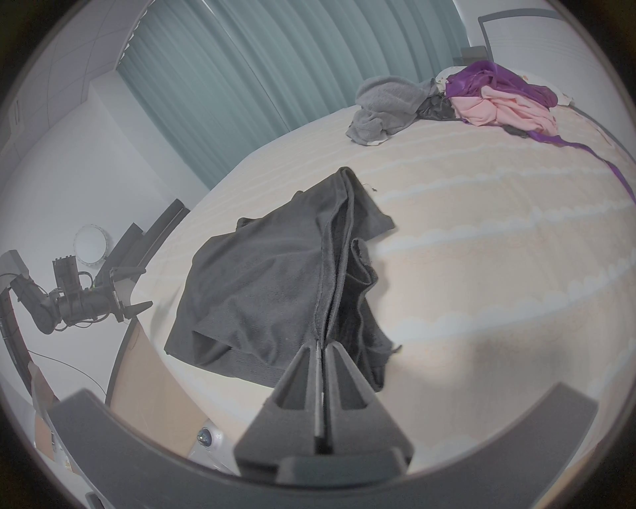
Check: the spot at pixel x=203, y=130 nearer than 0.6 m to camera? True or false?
false
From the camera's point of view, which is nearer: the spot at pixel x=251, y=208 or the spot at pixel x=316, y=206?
the spot at pixel x=316, y=206
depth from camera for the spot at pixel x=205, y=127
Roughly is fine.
1.44 m
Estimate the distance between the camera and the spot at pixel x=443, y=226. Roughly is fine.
0.13 m
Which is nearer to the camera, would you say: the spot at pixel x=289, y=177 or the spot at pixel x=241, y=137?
the spot at pixel x=289, y=177
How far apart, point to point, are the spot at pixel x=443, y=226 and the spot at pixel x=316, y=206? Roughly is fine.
0.13 m
